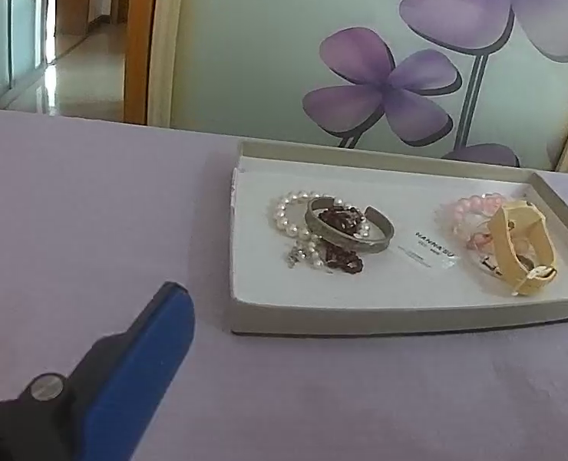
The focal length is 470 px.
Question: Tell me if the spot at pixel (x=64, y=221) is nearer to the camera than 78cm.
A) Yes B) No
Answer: A) Yes

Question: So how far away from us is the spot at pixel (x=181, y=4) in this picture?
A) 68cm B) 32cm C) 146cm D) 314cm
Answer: A) 68cm

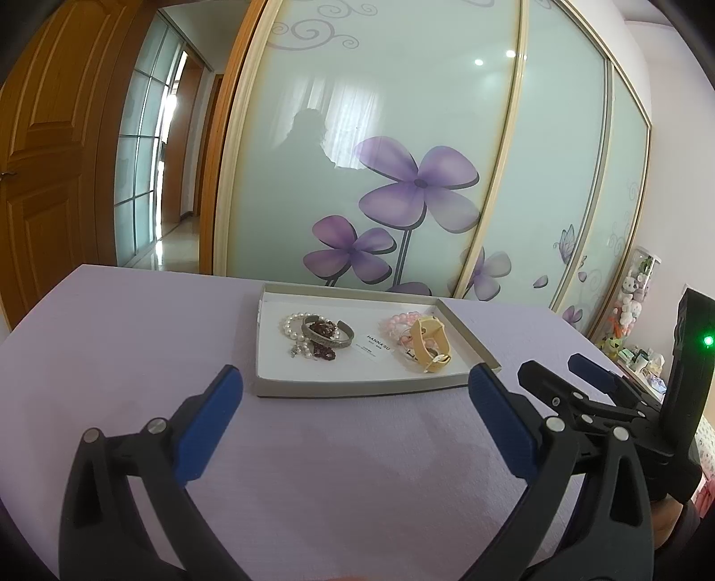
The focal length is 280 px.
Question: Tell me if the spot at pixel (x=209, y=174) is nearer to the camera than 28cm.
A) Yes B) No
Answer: B) No

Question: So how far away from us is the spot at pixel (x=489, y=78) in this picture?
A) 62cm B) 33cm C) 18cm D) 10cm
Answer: A) 62cm

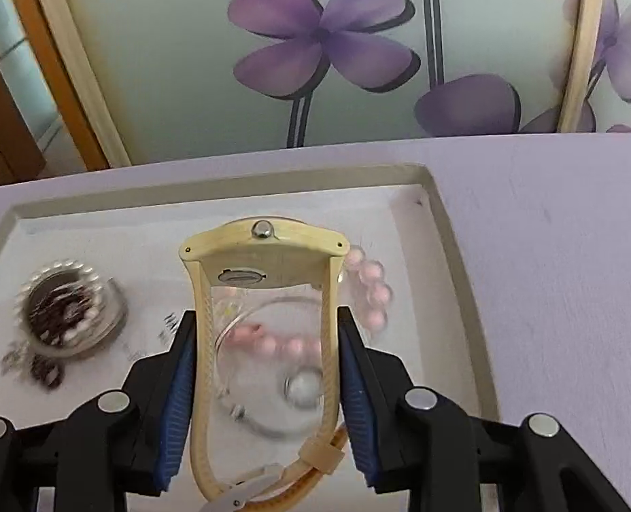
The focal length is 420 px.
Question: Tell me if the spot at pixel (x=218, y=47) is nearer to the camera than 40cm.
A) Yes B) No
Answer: B) No

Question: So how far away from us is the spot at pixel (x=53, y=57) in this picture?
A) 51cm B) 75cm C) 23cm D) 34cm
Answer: A) 51cm

